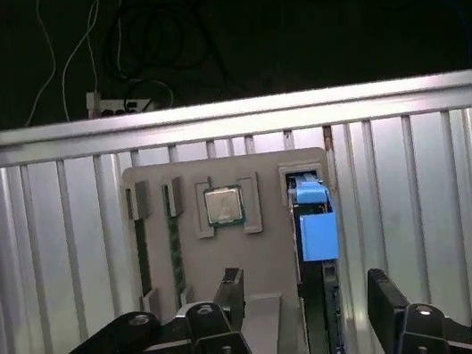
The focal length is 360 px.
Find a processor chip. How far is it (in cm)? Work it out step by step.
Pixel: (225, 207)
Opposite edges: (222, 188), (227, 224)
Size in pixels = sqrt((227 - 222)^2 + (224 - 188)^2) = 36 px
Actual size ≈ 3.5 cm
Depth = focal length * actual size / size in pixels = 360 * 3.5 / 36 = 35.0 cm
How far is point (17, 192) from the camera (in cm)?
36.2
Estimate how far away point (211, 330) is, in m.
0.10
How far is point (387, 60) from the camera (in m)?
1.16
